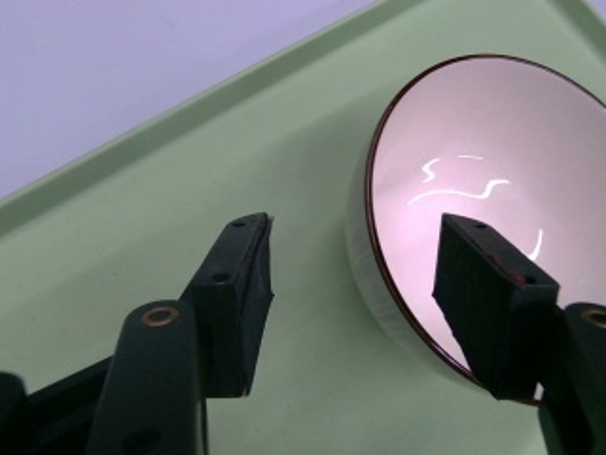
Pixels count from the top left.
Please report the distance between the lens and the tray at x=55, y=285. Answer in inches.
6.0 in, roughly.
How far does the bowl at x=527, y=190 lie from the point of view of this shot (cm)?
Around 17.3 cm.
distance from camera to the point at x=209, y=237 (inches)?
Its depth is about 6.6 in.
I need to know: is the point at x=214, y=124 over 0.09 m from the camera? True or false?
True.
